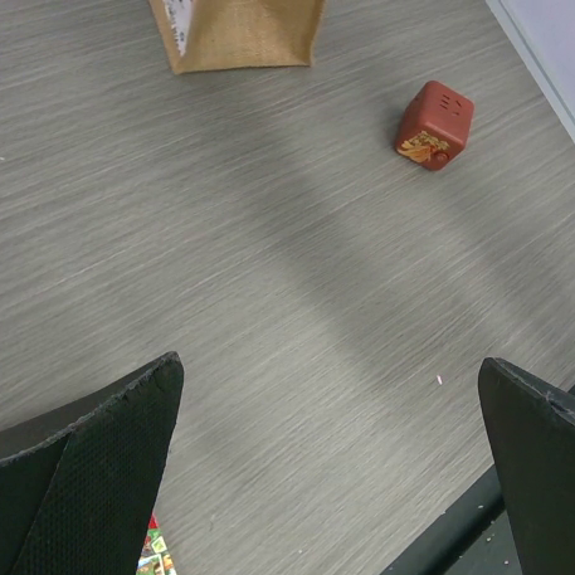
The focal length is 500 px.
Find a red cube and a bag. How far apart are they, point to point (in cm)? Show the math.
Red cube: pixel (435, 125), depth ≈ 46.4 cm
Bag: pixel (209, 34), depth ≈ 43.1 cm
Difference in the image plane ≈ 21.6 cm
Depth difference = 46.4 − 43.1 = 3.3 cm
Straight-line distance = √(difference in the image plane² + depth difference²) = √(21.6² + 3.3²) = 21.9 cm
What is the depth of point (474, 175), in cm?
54.4
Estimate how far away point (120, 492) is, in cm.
10.4
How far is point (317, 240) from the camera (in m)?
0.453
